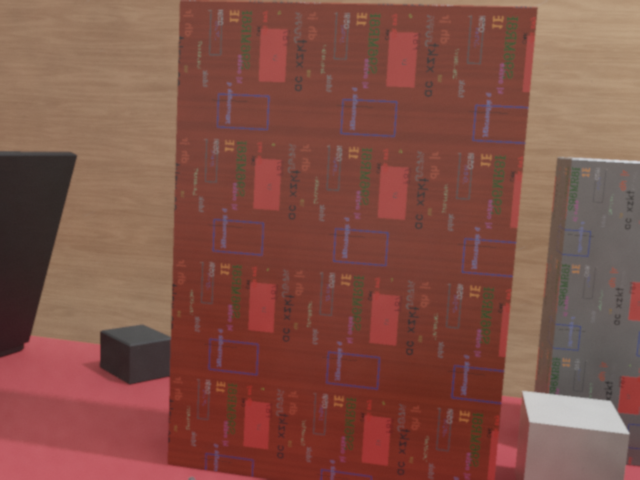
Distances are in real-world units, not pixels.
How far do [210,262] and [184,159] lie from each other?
63 millimetres

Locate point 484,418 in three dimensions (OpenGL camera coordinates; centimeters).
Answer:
(9.4, -10.2, -41.5)

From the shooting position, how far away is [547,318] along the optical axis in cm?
52.2

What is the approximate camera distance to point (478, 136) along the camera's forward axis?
1.301ft

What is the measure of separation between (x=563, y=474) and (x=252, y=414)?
185 millimetres

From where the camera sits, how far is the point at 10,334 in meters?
0.648

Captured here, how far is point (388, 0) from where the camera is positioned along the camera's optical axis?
83.0cm

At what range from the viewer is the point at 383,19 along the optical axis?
399 millimetres

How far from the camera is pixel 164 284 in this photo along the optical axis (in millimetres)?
938

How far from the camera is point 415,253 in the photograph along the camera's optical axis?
1.349ft

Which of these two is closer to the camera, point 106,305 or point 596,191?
point 596,191

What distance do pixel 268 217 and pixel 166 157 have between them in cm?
52.6

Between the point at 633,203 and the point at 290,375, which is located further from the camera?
the point at 633,203

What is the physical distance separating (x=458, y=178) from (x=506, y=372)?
50.7cm

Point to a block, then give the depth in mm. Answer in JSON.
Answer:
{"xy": [135, 353], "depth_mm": 597}

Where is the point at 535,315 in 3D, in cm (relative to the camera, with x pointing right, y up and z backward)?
(24.8, -8.7, -83.5)

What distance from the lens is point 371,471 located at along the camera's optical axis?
1.418 feet

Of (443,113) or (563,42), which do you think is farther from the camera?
(563,42)
